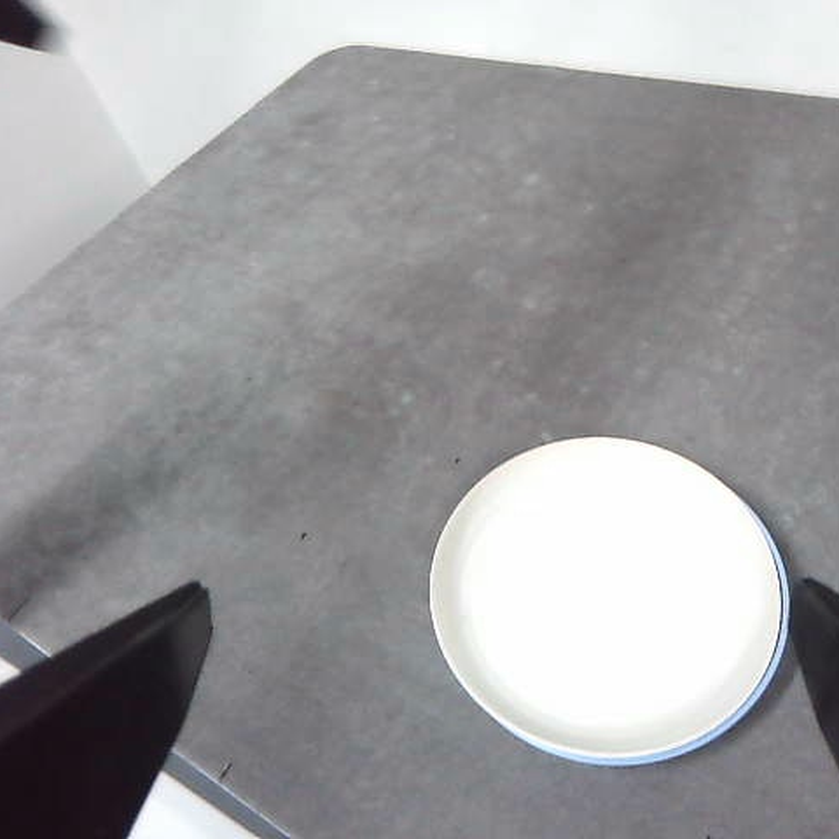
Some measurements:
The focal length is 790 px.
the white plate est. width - 214 mm
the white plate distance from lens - 486 mm
